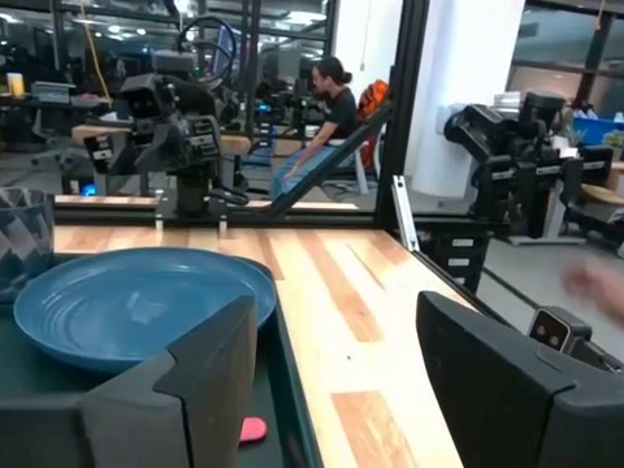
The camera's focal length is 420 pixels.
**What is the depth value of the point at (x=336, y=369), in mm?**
Somewhere near 401 millimeters.

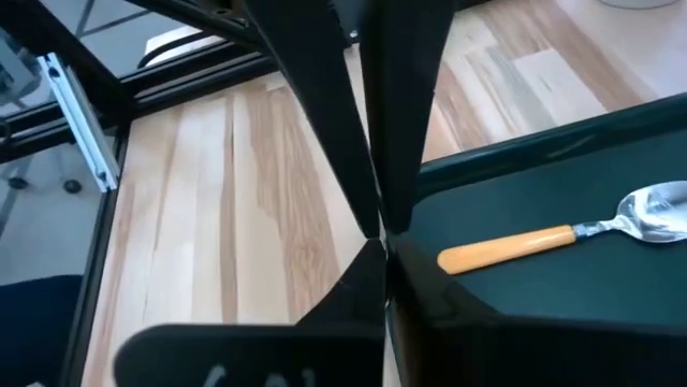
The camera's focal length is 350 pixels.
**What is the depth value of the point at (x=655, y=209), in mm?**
Somewhere near 243 millimeters.

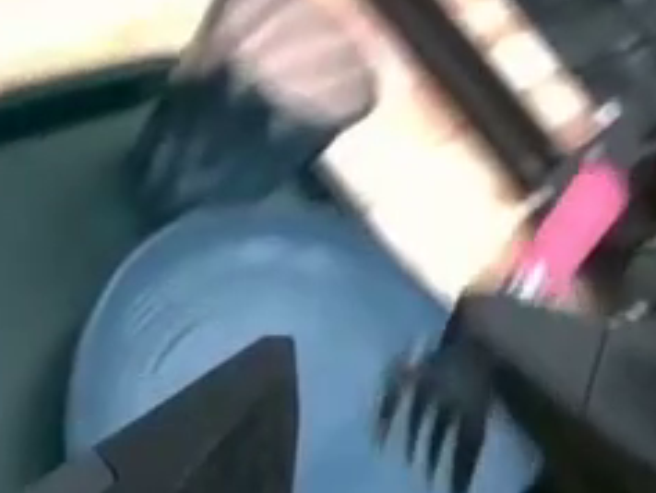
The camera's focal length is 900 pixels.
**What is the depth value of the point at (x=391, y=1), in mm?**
Somewhere near 706 millimeters.

